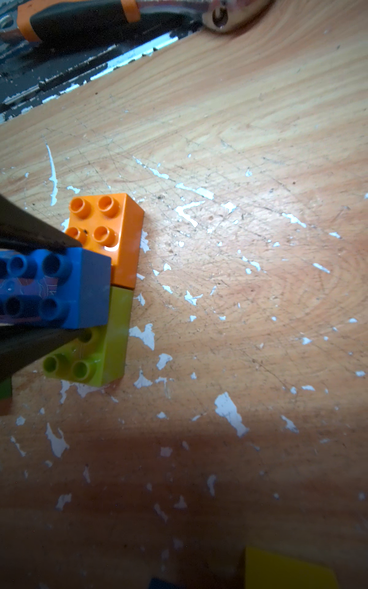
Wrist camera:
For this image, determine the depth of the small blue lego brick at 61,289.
77mm.
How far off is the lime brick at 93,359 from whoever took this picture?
100mm.
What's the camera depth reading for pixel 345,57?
110mm.
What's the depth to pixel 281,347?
98mm.
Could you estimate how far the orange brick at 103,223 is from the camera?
109mm.
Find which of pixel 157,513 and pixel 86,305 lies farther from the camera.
Pixel 157,513.
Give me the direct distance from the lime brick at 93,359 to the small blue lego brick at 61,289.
41mm.
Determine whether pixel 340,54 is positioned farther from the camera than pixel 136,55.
No.
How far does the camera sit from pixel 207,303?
109mm.
